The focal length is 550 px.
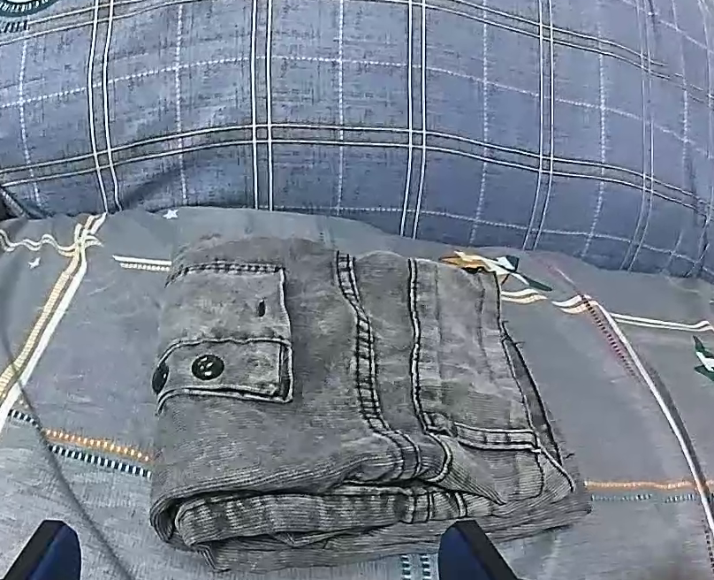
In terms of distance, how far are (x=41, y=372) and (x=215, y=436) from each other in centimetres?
16.5

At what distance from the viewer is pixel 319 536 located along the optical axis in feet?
0.704

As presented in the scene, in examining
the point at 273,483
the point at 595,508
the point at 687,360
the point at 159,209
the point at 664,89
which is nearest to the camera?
the point at 273,483

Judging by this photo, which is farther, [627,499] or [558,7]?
[558,7]

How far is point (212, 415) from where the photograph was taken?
215 millimetres

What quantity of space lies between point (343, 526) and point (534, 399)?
149 millimetres

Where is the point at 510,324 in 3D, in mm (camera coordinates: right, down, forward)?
(127, 25, 436)

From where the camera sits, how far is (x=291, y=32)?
1.664 feet

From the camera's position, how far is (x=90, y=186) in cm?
50.8

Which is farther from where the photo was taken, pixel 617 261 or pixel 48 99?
pixel 617 261

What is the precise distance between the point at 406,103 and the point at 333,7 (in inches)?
4.93

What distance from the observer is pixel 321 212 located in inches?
22.78

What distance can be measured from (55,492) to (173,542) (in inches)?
2.71

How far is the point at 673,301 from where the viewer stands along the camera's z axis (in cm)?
57.6

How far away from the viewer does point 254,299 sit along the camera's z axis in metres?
0.289

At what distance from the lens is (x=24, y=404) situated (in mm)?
259

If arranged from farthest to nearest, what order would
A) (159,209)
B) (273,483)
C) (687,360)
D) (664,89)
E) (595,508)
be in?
(664,89) > (159,209) > (687,360) > (595,508) > (273,483)

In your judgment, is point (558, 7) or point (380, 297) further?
point (558, 7)

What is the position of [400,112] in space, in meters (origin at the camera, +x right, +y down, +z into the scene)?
(0.050, -0.186, 0.551)

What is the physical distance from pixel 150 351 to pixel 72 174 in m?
0.280

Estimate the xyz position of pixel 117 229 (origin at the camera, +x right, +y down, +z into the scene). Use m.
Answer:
(-0.218, -0.062, 0.468)

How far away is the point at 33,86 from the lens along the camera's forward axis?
1.485ft

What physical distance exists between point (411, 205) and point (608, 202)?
10.19 inches
